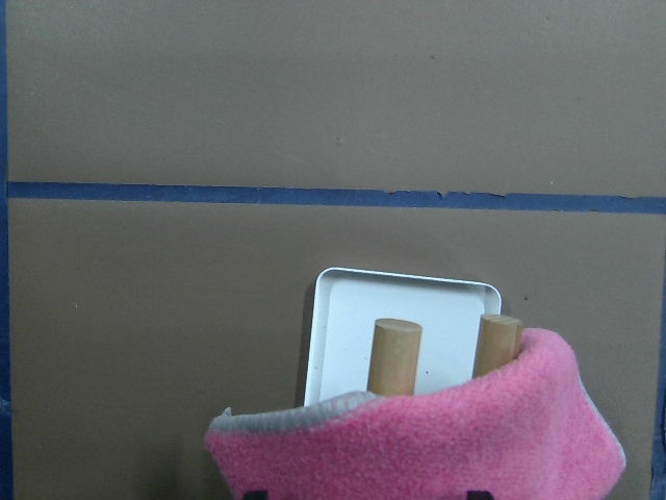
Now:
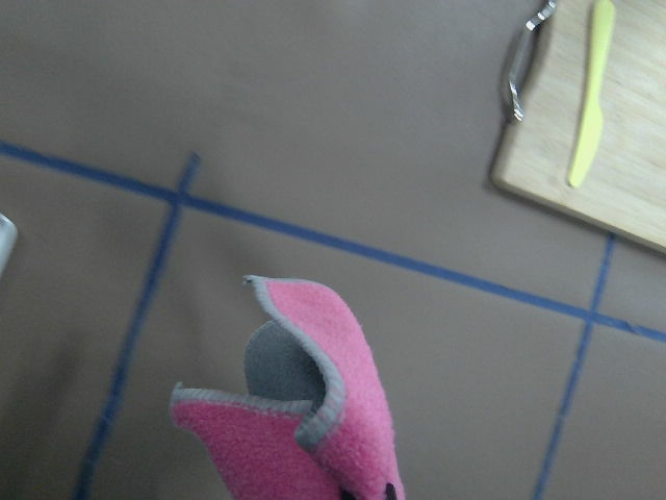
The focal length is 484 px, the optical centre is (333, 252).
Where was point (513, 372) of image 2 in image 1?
out of view
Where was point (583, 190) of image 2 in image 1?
out of view
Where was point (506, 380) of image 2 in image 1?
out of view
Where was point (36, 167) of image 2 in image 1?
[500, 214]
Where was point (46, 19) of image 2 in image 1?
[468, 28]
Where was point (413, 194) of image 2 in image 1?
out of view
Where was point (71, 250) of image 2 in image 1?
[562, 306]
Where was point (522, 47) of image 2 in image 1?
out of view
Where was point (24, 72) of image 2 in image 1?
[460, 102]
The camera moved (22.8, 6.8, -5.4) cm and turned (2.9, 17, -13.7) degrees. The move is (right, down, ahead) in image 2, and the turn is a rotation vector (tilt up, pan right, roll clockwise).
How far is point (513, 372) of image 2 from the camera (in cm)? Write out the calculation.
Same point in image 1: out of view, so can't triangulate
Depth ≈ 45.0 cm
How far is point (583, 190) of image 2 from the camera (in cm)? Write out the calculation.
Same point in image 1: out of view, so can't triangulate
Depth ≈ 44.6 cm
